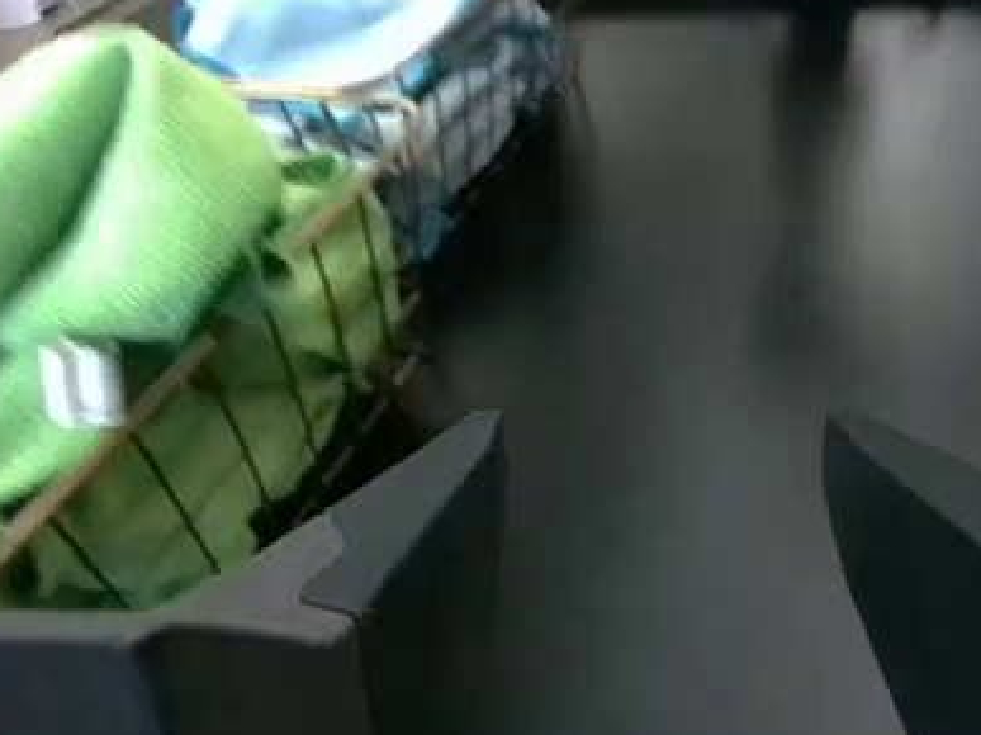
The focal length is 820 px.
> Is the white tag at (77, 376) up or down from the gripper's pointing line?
down
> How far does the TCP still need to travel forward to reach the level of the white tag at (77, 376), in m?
0.088 m
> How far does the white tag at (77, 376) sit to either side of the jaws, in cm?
left by 13.9 cm
